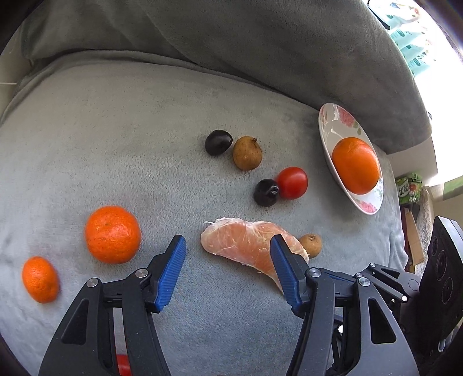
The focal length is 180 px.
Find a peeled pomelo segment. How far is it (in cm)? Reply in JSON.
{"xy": [246, 243], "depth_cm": 12.9}
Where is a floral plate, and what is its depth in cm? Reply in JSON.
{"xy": [332, 124], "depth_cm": 22.8}
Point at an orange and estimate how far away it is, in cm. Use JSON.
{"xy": [356, 164], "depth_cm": 16.5}
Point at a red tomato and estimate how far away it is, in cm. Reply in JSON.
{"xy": [292, 182], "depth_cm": 15.4}
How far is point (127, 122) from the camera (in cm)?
13.6
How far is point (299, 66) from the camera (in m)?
0.169
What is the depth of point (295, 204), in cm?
17.7
